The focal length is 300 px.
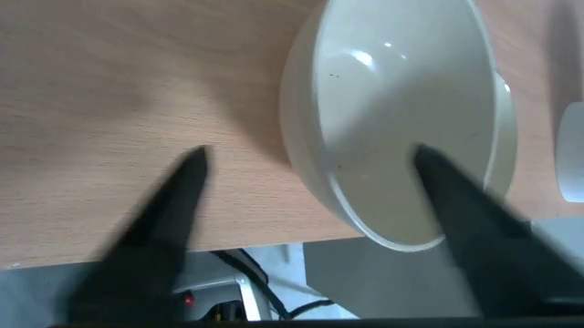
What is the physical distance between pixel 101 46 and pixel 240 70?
0.059 meters

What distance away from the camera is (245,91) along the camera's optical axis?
0.496 ft

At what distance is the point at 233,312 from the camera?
78.2cm

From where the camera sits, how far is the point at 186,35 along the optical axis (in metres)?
0.135

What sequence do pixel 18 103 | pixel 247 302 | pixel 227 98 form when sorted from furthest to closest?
pixel 247 302, pixel 227 98, pixel 18 103

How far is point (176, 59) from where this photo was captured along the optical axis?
133 mm

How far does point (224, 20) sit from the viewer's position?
0.476 feet

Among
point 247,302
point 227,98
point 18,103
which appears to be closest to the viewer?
point 18,103

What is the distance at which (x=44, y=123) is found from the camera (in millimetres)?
107

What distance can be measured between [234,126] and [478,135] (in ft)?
0.462

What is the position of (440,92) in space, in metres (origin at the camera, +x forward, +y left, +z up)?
(0.180, -0.090, 0.045)

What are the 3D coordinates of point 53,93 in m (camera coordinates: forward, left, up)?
(0.108, 0.087, 0.027)

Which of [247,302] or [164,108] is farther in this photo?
[247,302]

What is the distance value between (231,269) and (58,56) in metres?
0.714

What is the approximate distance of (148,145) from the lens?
126mm

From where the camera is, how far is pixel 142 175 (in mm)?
125

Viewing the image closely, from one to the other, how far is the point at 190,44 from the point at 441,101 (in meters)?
0.146

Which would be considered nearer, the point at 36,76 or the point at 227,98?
the point at 36,76

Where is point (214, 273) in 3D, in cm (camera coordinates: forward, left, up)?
(73.1, 18.9, -26.5)

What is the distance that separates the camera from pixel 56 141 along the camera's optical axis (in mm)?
109

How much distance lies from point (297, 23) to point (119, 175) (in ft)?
0.402

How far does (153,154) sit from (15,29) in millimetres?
61
